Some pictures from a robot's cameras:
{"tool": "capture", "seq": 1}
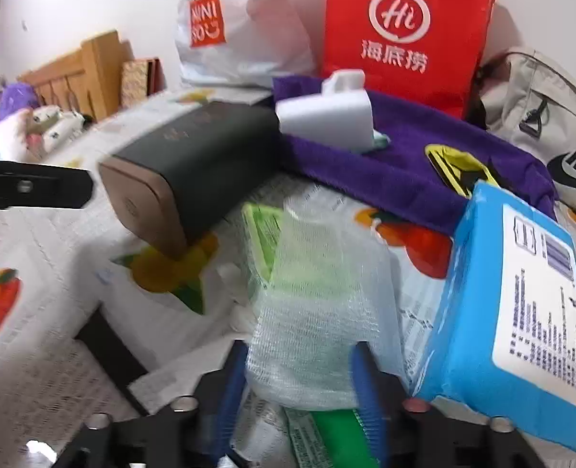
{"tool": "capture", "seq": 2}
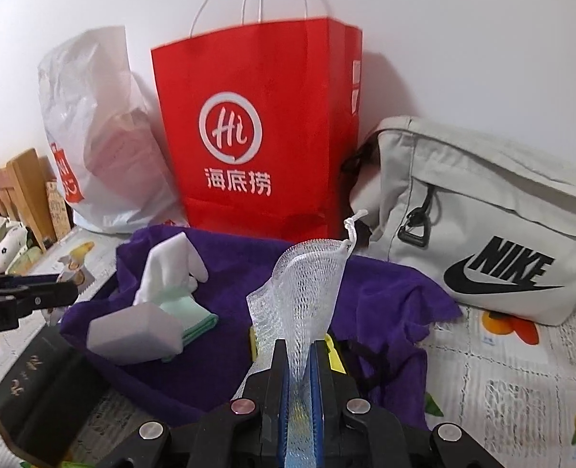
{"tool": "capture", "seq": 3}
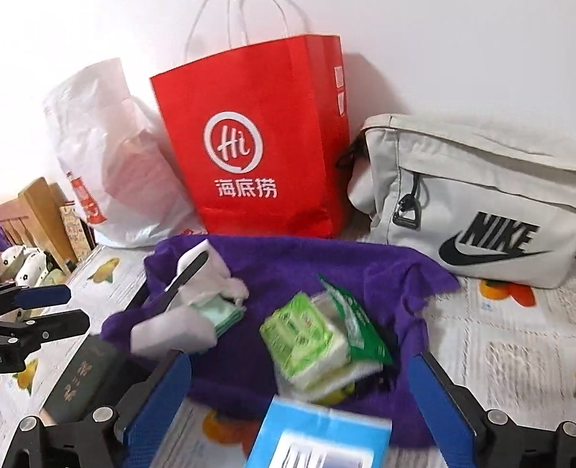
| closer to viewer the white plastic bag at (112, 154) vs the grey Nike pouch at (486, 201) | the grey Nike pouch |
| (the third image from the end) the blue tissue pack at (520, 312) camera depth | 9.8 cm |
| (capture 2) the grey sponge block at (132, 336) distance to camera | 20.1 cm |
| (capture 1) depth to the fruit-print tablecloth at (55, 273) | 17.7 cm |
